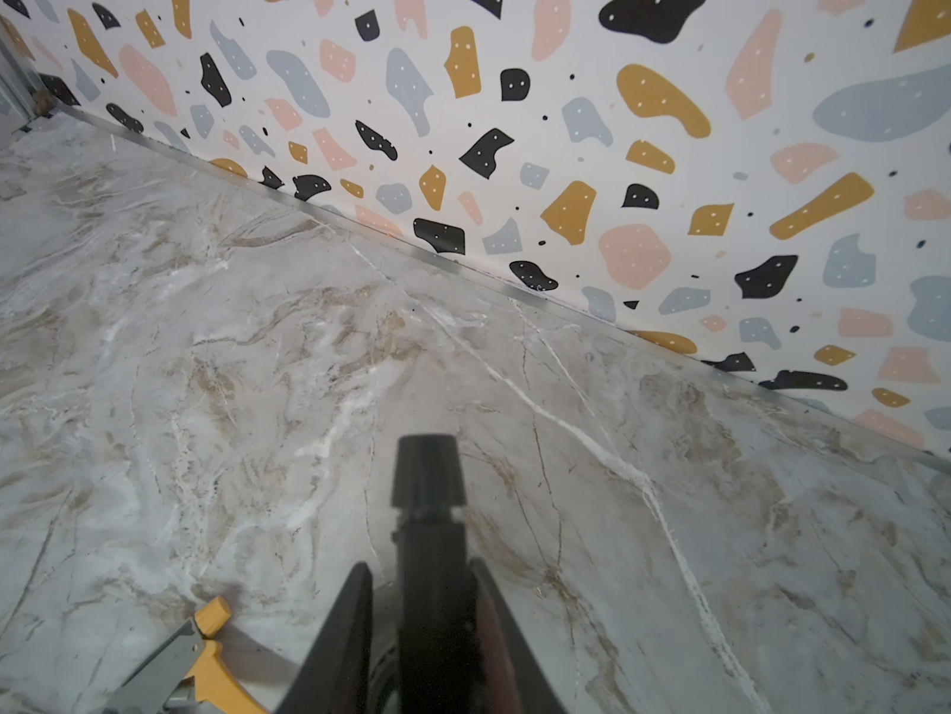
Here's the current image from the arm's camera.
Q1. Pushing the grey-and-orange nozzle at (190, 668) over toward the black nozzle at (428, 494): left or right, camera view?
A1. right

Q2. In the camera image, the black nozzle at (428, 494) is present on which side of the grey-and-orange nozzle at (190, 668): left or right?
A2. right

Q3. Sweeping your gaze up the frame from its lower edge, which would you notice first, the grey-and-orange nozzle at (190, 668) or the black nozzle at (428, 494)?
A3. the grey-and-orange nozzle

